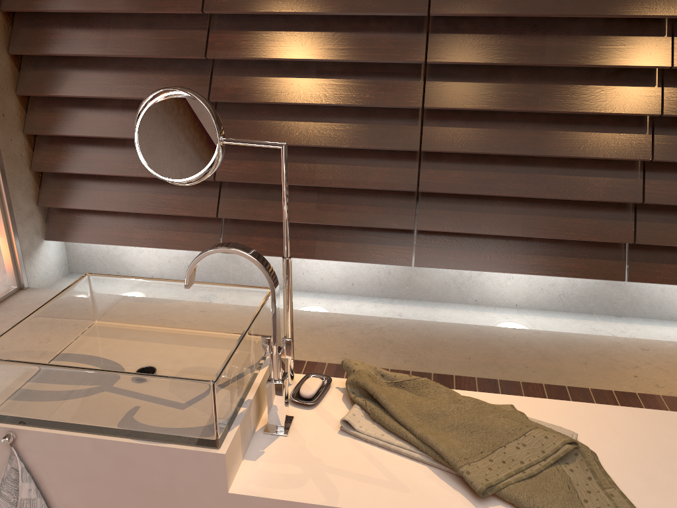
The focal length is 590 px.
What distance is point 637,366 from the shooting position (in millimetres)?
2411

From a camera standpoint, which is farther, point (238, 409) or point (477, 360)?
point (477, 360)

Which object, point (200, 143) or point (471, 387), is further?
point (471, 387)

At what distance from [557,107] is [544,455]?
6.16 ft

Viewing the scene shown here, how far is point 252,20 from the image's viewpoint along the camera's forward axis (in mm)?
2630

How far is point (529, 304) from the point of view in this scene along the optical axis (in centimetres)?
302

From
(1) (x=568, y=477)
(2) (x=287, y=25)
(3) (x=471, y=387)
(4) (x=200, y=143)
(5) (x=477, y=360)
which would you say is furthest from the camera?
(2) (x=287, y=25)

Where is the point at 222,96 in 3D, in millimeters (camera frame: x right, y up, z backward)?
(-534, 726, -2699)

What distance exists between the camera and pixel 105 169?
9.63 ft

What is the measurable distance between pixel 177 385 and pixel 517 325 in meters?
2.28

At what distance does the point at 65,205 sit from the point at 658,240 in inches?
113

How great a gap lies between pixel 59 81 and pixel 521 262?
2380mm

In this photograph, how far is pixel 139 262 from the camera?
10.8 feet

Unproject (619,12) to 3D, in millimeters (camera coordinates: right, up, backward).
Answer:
(1111, 952, -2316)

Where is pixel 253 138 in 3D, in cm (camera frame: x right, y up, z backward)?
(-40, 54, -275)

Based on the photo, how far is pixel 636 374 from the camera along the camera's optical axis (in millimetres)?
2358

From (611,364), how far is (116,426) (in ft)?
6.90

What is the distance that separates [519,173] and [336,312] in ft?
3.63

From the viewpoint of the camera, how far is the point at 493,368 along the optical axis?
94.0 inches

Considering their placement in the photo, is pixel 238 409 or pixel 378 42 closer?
pixel 238 409

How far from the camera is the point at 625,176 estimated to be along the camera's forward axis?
2.59 meters

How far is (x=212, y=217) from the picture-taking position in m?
2.93

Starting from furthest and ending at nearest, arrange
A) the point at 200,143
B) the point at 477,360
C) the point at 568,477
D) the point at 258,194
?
the point at 258,194, the point at 477,360, the point at 200,143, the point at 568,477
